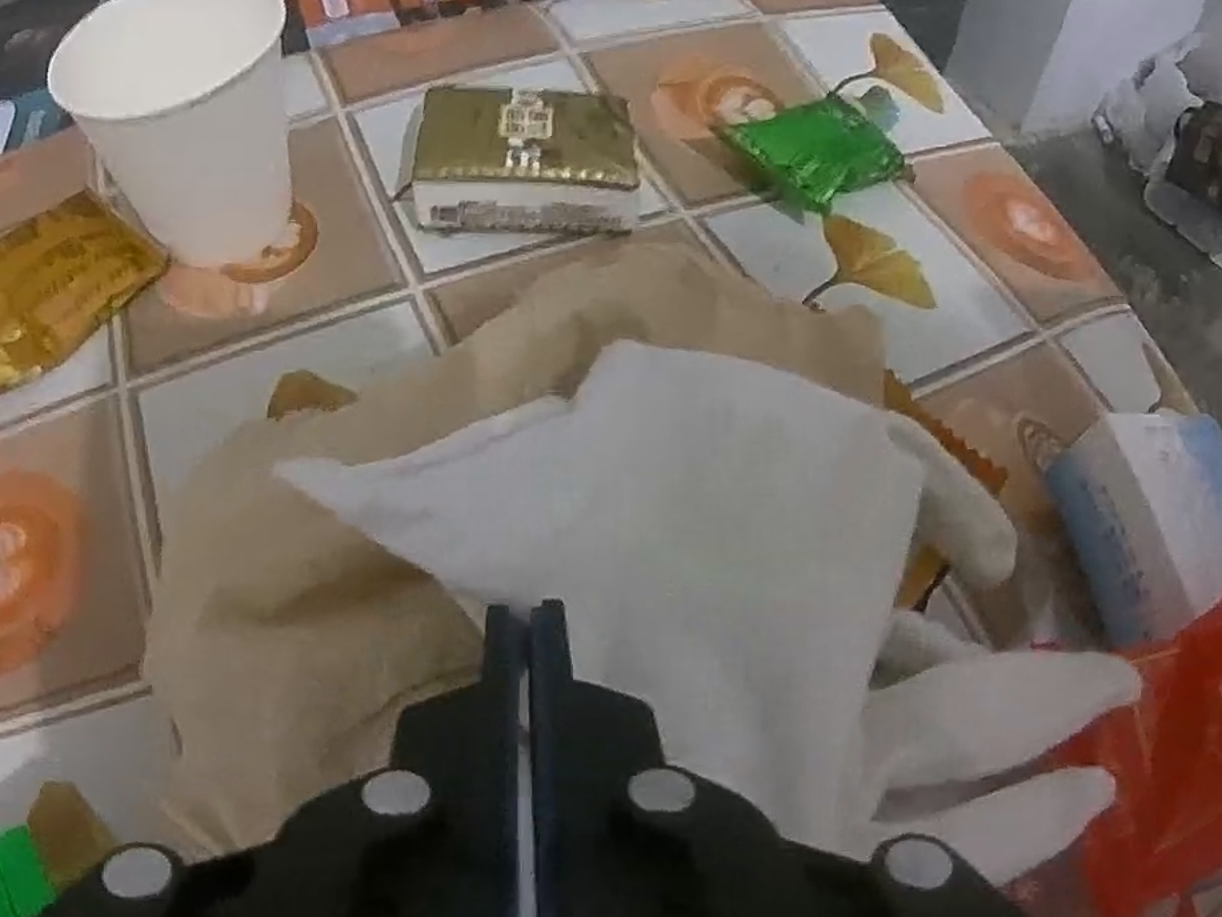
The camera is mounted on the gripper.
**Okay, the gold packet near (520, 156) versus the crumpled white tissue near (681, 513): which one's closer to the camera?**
crumpled white tissue

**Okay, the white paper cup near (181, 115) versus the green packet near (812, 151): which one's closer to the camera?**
white paper cup

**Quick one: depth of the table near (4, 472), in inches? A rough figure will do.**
9

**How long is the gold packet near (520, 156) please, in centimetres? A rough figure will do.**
8

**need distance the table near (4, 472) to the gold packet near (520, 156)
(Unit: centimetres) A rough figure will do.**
19

